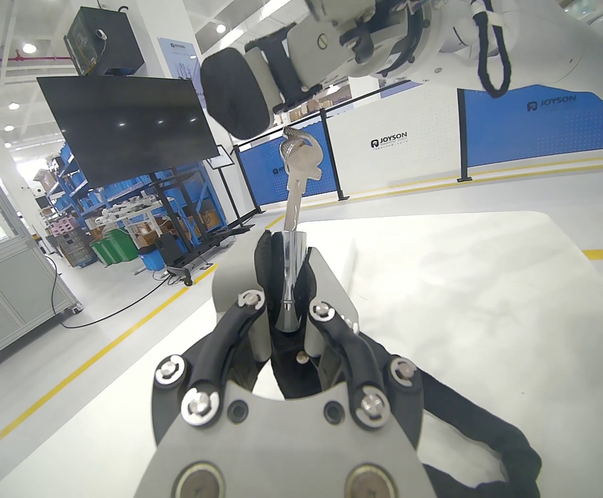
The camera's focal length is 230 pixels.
> Work out how far pixel 269,13 is from the camera's viewpoint. In m, please. Format: JSON
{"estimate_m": 3.23}
> What is the true 3D distance from pixel 464,461 to pixel 181,320, in m? Format: JSON
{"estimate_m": 1.73}
> From where this photo was taken, how far away is pixel 181,320, in m? Format: JSON
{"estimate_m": 1.59}
> Compute the depth of pixel 464,461 in camera coordinates. In m, please. Format: JSON
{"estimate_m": 0.15}
> For this image, determine the depth of pixel 448,106. In m, please. Format: JSON
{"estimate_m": 2.20}
> Depth check: which is nearer the camera, pixel 511,293 or pixel 225,164? Format: JSON
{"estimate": "pixel 511,293"}
> How far apart, point to point, are pixel 269,13 and pixel 448,106, in m? Format: JSON
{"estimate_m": 3.09}
> Quick check: how far is pixel 511,293 from pixel 225,164, in m? Format: JSON
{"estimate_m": 3.15}
